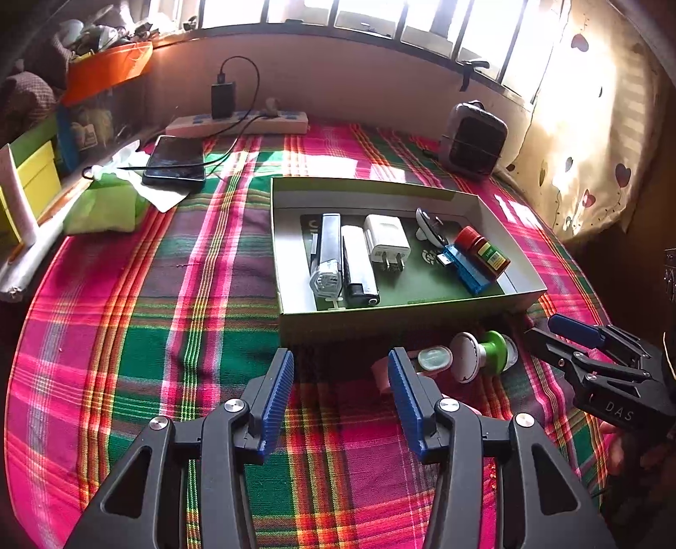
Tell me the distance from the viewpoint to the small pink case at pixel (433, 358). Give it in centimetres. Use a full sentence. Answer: From the lens, the small pink case at pixel (433, 358) is about 14.5 centimetres away.
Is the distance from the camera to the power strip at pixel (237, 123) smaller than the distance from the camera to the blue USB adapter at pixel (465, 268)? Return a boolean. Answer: False
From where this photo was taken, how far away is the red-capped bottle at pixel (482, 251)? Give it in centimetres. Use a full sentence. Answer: The distance from the camera to the red-capped bottle at pixel (482, 251) is 22.0 centimetres.
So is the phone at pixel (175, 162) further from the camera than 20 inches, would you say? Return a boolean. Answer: False
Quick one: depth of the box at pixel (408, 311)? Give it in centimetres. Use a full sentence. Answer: From where the picture was taken, the box at pixel (408, 311) is about 15.2 centimetres away.
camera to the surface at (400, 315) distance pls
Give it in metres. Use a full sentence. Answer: The distance between the lens and the surface at (400, 315) is 0.153 metres.
